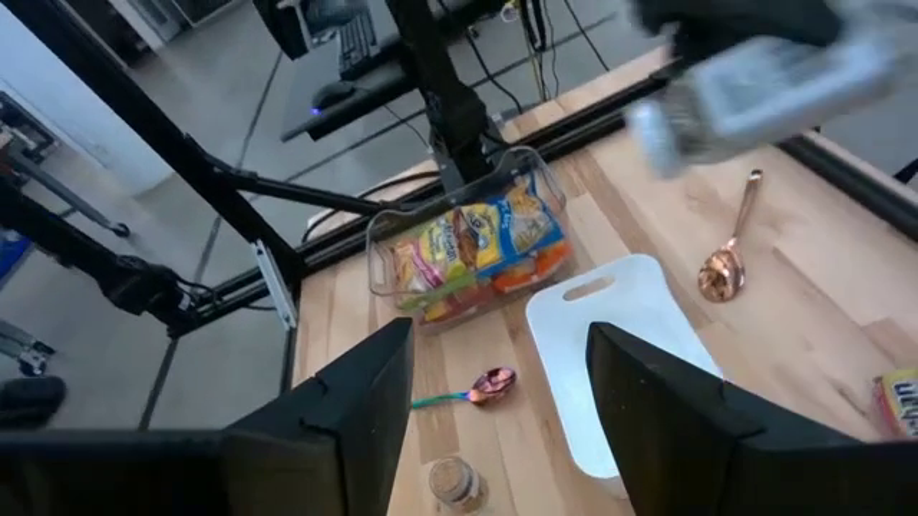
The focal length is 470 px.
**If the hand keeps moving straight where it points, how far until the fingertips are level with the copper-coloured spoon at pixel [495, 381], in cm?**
33.6 cm

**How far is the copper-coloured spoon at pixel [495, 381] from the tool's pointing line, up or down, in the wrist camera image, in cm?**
Down 25.0 cm

